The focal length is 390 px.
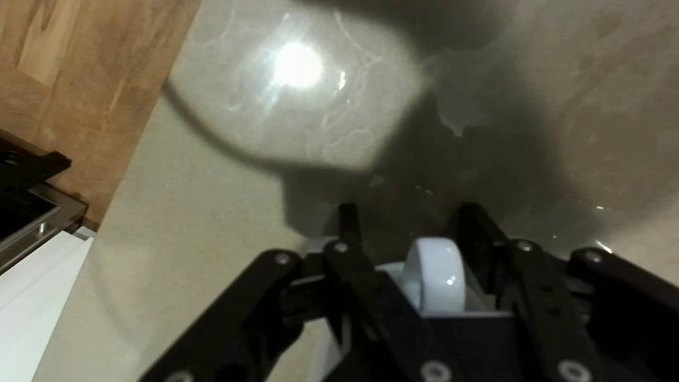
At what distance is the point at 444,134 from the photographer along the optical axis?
0.511 feet

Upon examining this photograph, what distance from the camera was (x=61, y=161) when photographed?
1142 mm

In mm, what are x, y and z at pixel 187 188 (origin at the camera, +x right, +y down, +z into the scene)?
(-66, -2, 167)

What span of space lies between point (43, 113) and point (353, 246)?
4.318ft

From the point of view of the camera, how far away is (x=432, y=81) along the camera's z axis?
0.484ft

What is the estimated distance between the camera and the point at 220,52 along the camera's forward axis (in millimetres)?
145

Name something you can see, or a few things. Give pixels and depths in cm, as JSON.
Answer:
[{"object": "handle", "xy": [441, 279], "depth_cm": 12.6}]

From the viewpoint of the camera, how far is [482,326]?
9.2 cm

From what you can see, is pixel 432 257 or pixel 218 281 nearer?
pixel 432 257

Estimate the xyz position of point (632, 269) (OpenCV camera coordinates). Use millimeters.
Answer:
(84, 22, 113)

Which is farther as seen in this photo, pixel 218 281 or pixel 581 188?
pixel 218 281

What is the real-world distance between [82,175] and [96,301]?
1189 mm

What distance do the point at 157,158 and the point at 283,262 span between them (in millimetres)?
83

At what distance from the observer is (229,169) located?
0.164 meters

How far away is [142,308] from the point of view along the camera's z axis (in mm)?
194

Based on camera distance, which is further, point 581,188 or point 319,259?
point 581,188

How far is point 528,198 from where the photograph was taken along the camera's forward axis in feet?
0.544

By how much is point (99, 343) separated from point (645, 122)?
27.2 cm
